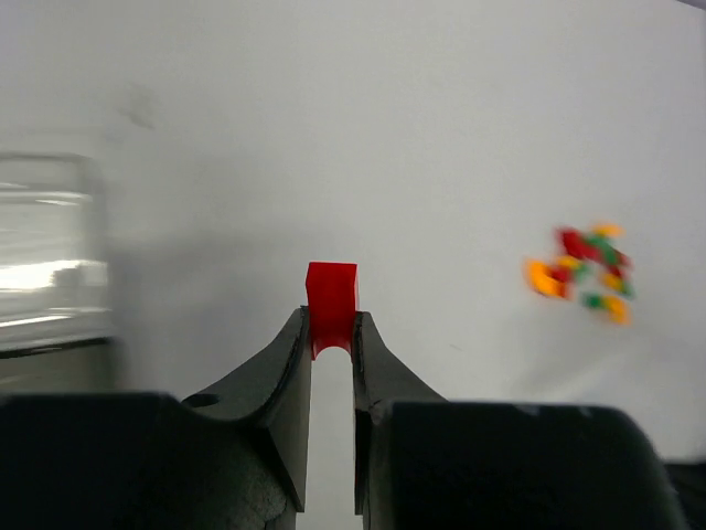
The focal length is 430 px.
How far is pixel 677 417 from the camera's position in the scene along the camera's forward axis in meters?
0.64

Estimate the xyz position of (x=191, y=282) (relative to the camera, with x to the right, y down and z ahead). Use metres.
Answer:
(-0.101, 0.009, 0.271)

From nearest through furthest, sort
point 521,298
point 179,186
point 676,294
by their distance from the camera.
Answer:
point 179,186 < point 521,298 < point 676,294

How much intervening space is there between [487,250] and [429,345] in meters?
0.11

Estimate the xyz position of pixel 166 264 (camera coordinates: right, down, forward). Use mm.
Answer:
(-113, -2, 263)

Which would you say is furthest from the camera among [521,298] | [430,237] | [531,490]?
[521,298]

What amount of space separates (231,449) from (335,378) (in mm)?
284

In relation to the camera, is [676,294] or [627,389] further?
[676,294]

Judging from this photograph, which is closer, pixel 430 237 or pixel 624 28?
pixel 430 237

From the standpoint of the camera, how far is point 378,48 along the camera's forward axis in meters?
0.35

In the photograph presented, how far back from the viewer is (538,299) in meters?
0.46

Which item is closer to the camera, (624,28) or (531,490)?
(531,490)

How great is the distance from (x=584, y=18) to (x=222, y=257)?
0.51 meters

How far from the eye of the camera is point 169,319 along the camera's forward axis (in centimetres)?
26.4

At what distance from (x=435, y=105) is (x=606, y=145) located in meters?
0.28

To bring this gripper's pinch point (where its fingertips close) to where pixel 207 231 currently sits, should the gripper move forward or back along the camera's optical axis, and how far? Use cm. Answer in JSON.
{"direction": "forward", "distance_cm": 12.7}

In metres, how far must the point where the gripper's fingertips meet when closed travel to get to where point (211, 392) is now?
0.07

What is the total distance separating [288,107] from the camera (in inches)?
12.00

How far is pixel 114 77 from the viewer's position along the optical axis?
24.7 centimetres

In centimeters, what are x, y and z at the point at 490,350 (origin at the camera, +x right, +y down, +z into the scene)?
(13.5, 8.0, 41.8)

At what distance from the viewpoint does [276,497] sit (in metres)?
0.07

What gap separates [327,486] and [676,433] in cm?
60.3

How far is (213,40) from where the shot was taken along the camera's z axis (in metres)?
0.28

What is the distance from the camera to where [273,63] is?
0.980 ft

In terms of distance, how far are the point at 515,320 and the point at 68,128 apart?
40.3 centimetres

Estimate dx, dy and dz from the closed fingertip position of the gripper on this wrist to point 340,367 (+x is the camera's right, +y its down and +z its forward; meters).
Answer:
(-0.003, 0.058, 0.179)

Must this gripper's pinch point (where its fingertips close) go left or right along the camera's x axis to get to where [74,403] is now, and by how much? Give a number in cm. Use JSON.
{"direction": "left", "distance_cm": 1.6}
